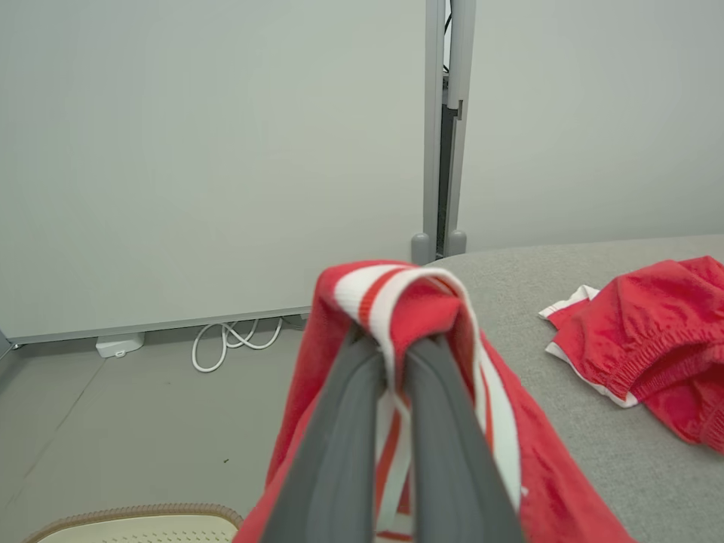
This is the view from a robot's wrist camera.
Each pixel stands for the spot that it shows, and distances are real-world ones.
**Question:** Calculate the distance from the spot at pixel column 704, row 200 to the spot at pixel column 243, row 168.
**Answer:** The estimated distance from the spot at pixel column 243, row 168 to the spot at pixel column 704, row 200 is 98.0 cm.

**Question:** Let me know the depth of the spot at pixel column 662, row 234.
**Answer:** Looking through the camera, the spot at pixel column 662, row 234 is about 79.0 cm away.

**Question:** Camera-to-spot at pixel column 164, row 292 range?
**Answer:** The estimated depth of the spot at pixel column 164, row 292 from the camera is 81.5 cm.

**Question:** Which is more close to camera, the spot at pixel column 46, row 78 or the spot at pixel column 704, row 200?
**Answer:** Of the spot at pixel column 46, row 78 and the spot at pixel column 704, row 200, the lower depth value goes to the spot at pixel column 46, row 78.

